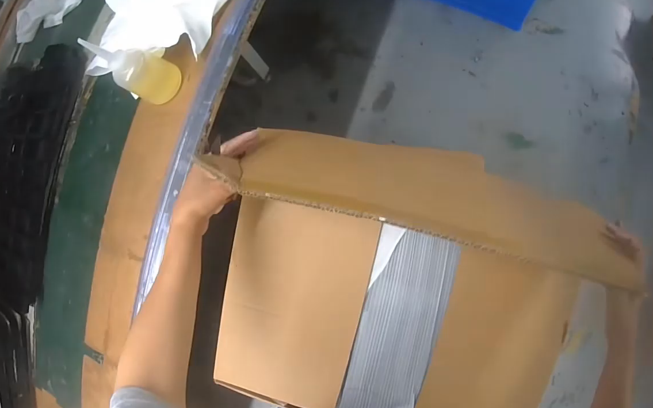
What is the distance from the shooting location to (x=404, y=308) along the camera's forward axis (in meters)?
0.467

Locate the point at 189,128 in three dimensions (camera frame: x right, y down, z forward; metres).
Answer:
(-0.186, -0.110, 0.457)

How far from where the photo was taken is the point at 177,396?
268 mm

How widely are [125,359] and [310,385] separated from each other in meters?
0.301

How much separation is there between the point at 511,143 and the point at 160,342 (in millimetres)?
1142

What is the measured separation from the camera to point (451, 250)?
45.8cm

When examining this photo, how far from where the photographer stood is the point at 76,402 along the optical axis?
48.7 centimetres

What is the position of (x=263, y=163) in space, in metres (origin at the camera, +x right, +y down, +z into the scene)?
(-0.068, -0.046, 0.383)

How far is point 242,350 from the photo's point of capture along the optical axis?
1.624 ft

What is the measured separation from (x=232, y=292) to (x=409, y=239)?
27.0cm

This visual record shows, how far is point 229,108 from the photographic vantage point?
1.245 meters

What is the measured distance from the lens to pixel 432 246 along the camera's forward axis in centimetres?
46.4

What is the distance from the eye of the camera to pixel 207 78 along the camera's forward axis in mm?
458

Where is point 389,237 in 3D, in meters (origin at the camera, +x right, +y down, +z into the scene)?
(0.086, 0.045, 0.478)

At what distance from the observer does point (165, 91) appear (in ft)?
1.531
